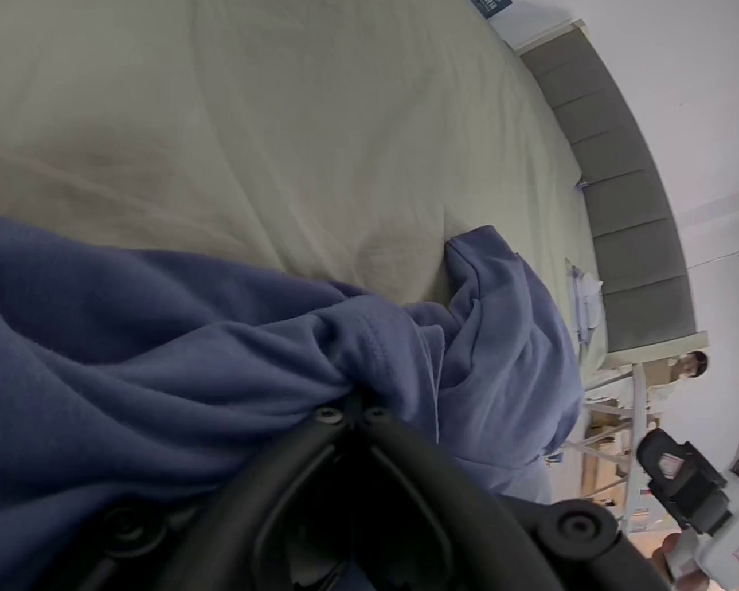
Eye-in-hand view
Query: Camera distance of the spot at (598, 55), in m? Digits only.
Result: 0.749
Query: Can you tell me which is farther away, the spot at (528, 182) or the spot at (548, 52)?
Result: spot at (548, 52)
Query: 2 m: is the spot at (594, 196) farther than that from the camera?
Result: no
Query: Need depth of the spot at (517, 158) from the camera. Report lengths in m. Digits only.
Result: 0.396
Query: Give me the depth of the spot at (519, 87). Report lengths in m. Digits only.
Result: 0.624
